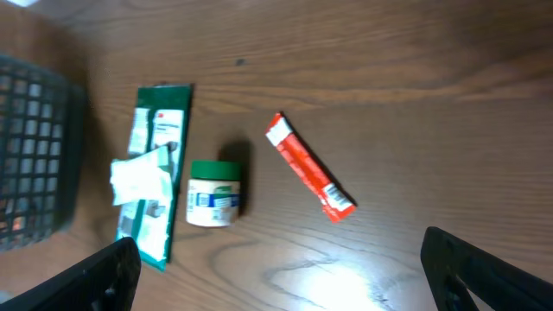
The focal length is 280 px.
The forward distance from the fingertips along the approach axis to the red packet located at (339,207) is 19.7 centimeters.
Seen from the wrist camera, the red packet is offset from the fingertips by 7.4 centimeters right.
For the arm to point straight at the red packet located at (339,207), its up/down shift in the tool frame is 11.9 centimeters down.
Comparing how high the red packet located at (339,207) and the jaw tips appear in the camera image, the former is higher.
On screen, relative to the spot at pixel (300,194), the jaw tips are lower.
